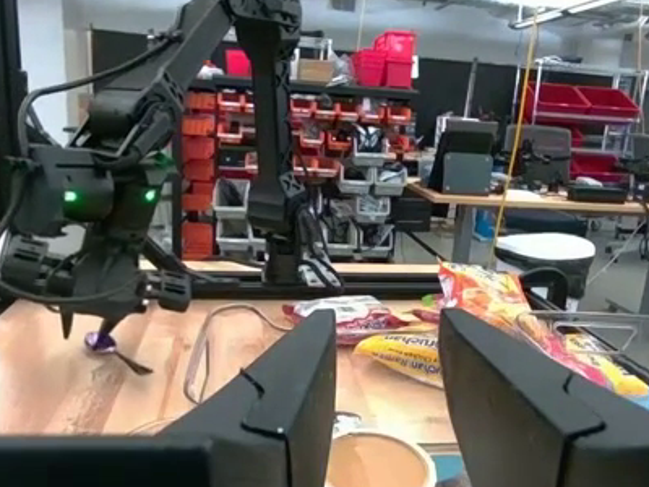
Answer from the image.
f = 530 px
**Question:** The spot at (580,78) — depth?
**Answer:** About 488.6 cm

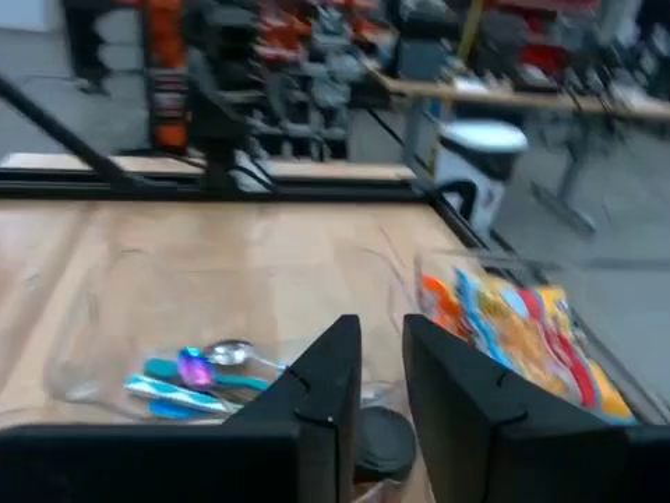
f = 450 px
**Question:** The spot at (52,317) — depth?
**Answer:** About 44.9 cm

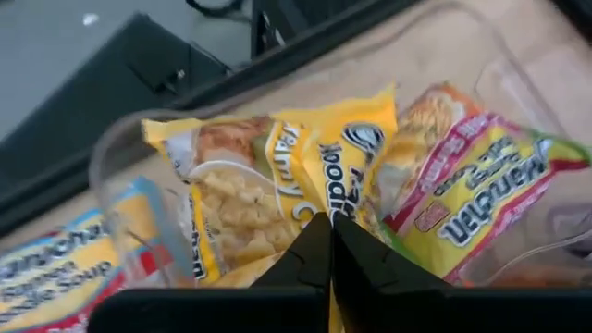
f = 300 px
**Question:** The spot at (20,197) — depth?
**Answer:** About 20.8 cm

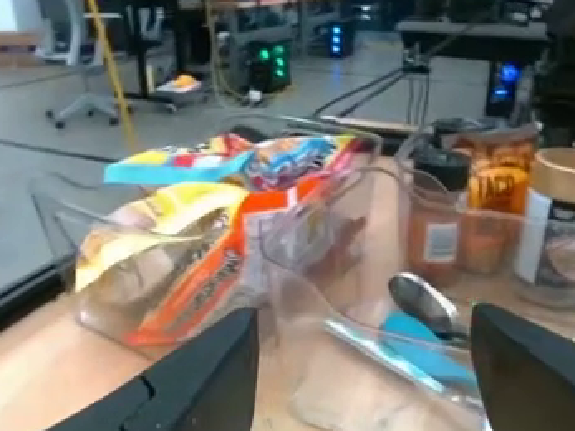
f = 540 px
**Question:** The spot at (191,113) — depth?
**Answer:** About 410.1 cm

